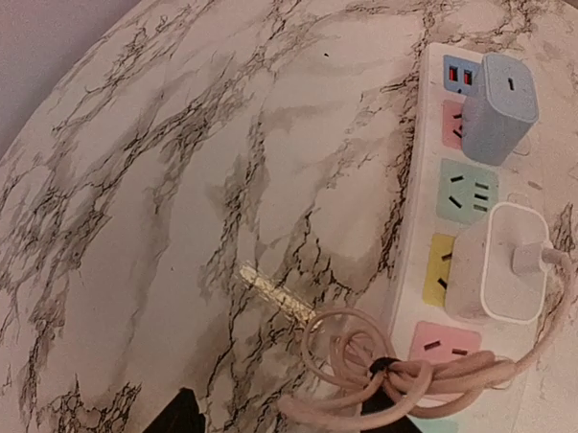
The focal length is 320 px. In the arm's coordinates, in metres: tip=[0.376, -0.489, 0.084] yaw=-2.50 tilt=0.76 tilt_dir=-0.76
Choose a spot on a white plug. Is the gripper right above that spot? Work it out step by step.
White plug: at (497, 267)
Spot straight below the gripper: (304, 378)
Error right in the image ≈ 0.076 m
Error up in the image ≈ 0.040 m
Image right, in the arm's axes = (cos(yaw), sin(yaw)) = (cos(-2.50), sin(-2.50)) = (-0.801, -0.598)
Image up, in the arm's axes = (-sin(yaw), cos(yaw)) = (0.598, -0.801)
Move = error right × image right + error up × image up = 0.076 × (-0.801, -0.598) + 0.040 × (0.598, -0.801) = (-0.037, -0.077) m
Target = tip + move = (0.376, -0.489) + (-0.037, -0.077) = (0.339, -0.566) m
Length of the move = √((-0.037)² + (-0.077)²) = 0.085 m
Lined up (within 0.02 m)? 0.085 ≥ 0.02, so no
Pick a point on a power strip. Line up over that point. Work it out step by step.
Power strip: at (453, 191)
Spot straight below the gripper: (304, 378)
Error right in the image ≈ 0.082 m
Error up in the image ≈ 0.087 m
Image right, in the arm's axes = (cos(yaw), sin(yaw)) = (cos(-2.50), sin(-2.50)) = (-0.801, -0.598)
Image up, in the arm's axes = (-sin(yaw), cos(yaw)) = (0.598, -0.801)
Move = error right × image right + error up × image up = 0.082 × (-0.801, -0.598) + 0.087 × (0.598, -0.801) = (-0.014, -0.119) m
Target = tip + move = (0.376, -0.489) + (-0.014, -0.119) = (0.362, -0.608) m
Length of the move = √((-0.014)² + (-0.119)²) = 0.120 m
Lined up before moving (within 0.02 m)? 0.120 ≥ 0.02, so no
